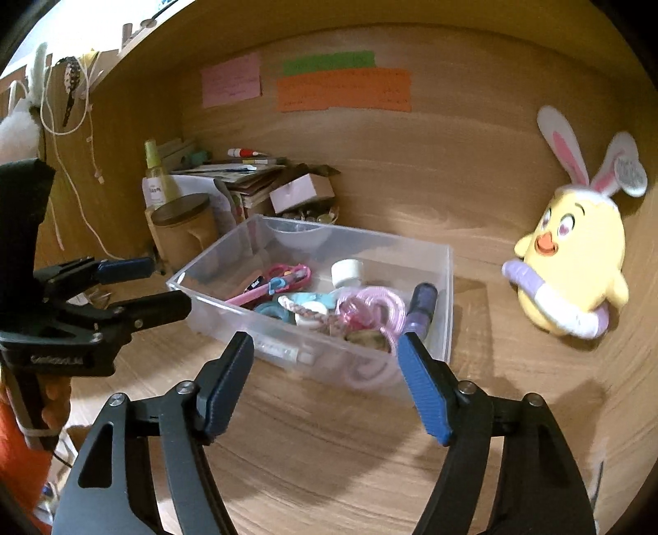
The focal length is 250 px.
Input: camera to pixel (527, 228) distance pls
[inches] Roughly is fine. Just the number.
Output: 11
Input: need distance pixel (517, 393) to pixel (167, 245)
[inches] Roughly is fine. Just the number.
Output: 18
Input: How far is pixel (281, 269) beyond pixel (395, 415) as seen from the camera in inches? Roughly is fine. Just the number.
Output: 6
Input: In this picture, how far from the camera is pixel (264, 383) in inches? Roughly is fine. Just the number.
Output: 9
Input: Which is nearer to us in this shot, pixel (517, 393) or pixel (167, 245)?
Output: pixel (517, 393)
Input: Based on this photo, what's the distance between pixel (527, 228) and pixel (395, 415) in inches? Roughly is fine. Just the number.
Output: 13
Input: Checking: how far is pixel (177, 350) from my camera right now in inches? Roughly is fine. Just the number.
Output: 10
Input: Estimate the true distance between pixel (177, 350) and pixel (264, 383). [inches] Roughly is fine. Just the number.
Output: 5
